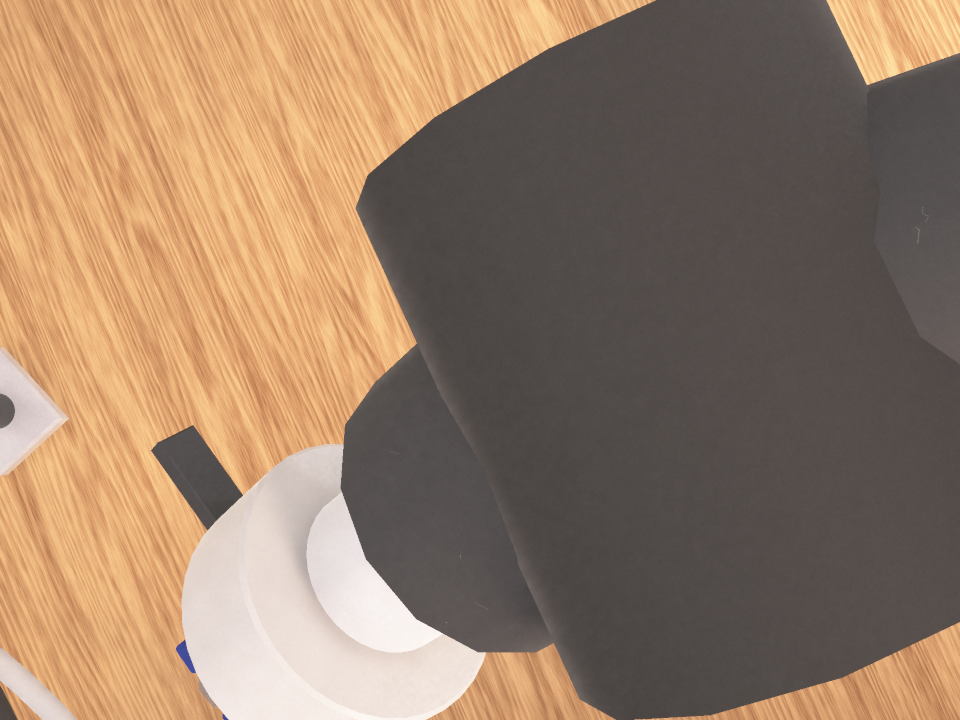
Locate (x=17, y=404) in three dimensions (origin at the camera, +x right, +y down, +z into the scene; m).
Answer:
(-0.286, 0.028, 0.662)

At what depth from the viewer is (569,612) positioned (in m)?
0.18

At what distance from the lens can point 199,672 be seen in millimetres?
267

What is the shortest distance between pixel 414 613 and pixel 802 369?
10.1 cm

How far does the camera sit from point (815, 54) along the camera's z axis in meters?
0.17

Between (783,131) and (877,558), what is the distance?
0.07m

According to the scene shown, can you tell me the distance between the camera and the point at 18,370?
665 mm

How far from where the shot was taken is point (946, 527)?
157mm

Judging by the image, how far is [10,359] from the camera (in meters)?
0.67

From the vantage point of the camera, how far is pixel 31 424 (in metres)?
0.66

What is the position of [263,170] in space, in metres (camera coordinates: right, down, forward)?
(-0.138, -0.121, 0.683)

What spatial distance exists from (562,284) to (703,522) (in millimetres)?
41

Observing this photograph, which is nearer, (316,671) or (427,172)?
(427,172)

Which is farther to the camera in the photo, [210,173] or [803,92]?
[210,173]

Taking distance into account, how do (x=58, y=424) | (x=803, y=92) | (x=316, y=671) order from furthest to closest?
1. (x=58, y=424)
2. (x=316, y=671)
3. (x=803, y=92)

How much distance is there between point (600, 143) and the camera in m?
0.16

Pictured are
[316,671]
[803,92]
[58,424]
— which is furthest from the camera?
[58,424]

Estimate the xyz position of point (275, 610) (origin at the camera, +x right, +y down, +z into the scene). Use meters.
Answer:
(-0.048, 0.059, 0.251)

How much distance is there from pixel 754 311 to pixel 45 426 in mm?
594

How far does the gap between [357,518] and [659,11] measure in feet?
0.39

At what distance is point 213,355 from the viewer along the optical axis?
678 millimetres

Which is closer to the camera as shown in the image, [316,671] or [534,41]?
[316,671]

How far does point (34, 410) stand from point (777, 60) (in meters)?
0.60
